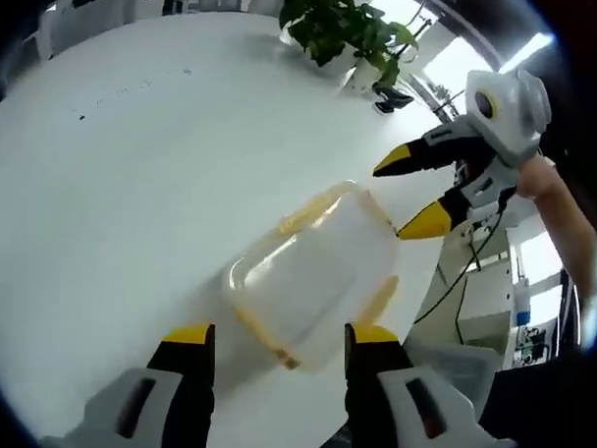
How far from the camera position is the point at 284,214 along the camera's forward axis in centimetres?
25.0

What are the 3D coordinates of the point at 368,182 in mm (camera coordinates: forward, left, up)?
(352, -125, 74)

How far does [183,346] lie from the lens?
0.067m

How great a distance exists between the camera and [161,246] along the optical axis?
0.174 m

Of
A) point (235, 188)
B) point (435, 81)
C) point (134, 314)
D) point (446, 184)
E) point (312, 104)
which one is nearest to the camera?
point (134, 314)

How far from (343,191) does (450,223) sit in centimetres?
19.3

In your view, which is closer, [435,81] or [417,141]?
[417,141]

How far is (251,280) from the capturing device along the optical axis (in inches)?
8.05

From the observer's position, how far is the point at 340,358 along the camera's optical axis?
8.33 inches

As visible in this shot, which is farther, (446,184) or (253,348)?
(446,184)

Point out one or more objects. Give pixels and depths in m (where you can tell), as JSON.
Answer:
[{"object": "potted green plant", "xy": [340, 29]}, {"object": "clear plastic food container", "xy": [315, 275]}, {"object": "white table", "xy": [129, 167], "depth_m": 0.180}]

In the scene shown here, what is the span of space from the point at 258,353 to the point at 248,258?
100 millimetres

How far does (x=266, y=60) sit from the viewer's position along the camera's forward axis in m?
0.387

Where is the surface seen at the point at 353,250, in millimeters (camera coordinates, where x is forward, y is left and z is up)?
(279, -77, -36)

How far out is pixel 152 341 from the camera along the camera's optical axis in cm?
13.6

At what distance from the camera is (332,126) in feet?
1.213

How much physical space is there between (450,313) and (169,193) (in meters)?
2.514

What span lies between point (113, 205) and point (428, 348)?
1.529 ft
